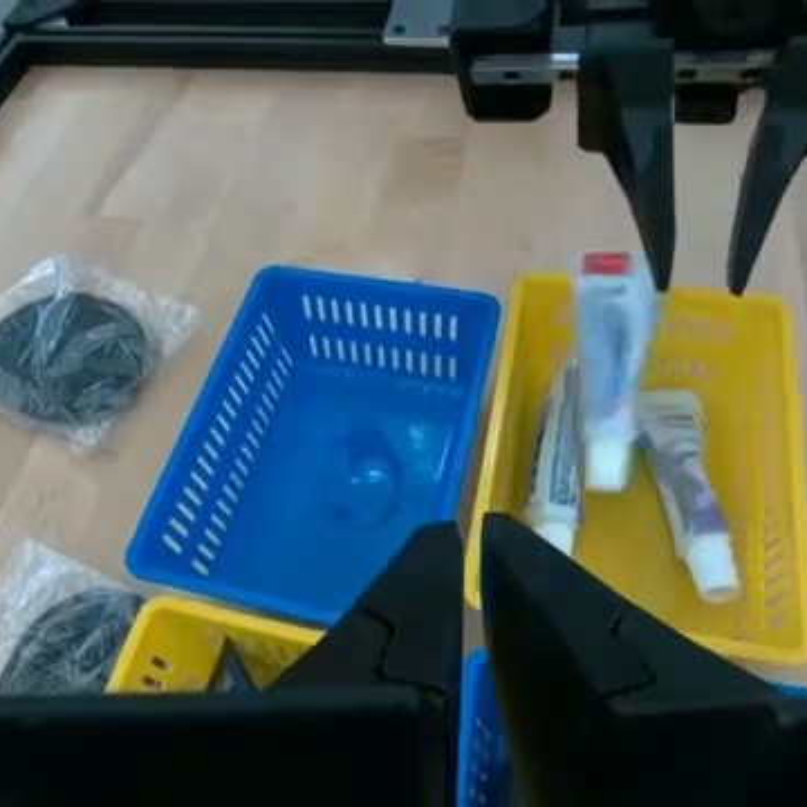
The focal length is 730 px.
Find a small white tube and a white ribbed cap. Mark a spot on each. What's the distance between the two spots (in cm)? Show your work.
Small white tube: pixel (615, 288), depth: about 25.2 cm
White ribbed cap: pixel (709, 559), depth: about 27.1 cm
Offset in the image plane: about 10.7 cm
Depth offset = 27.1 - 25.2 = 1.9 cm
Total distance = sqrt(offset in the image plane^2 + depth offset^2) = sqrt(10.7^2 + 1.9^2) = 10.9 cm
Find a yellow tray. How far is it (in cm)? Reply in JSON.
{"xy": [725, 348], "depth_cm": 31.4}
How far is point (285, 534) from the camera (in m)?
0.323
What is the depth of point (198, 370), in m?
0.378
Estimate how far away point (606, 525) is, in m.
0.311
